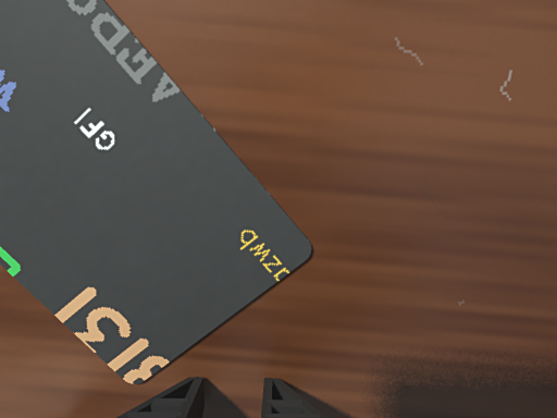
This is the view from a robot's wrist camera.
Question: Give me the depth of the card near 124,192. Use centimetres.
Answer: 8.2 cm

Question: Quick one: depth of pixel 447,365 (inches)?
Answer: 3.6 in

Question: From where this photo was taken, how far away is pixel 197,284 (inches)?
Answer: 3.4 in

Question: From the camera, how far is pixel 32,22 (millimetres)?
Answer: 74 mm

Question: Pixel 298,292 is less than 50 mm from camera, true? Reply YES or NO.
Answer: NO

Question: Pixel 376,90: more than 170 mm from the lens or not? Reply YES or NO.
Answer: NO

